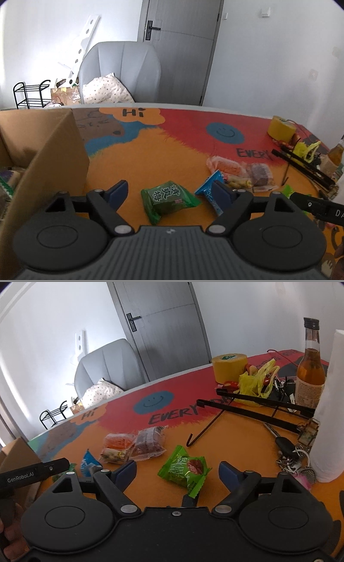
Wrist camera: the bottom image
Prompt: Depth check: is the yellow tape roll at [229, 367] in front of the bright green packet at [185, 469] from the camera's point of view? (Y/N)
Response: N

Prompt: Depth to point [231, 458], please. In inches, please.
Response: The camera is separated from point [231, 458] by 7.3in.

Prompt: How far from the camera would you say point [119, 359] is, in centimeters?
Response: Point [119, 359] lies at roughly 91.6cm from the camera.

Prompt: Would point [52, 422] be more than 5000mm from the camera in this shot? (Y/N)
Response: N

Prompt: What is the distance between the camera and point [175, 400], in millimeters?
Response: The estimated depth of point [175, 400] from the camera is 337mm.

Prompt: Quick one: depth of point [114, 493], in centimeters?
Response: From the lens, point [114, 493] is about 6.6cm away.

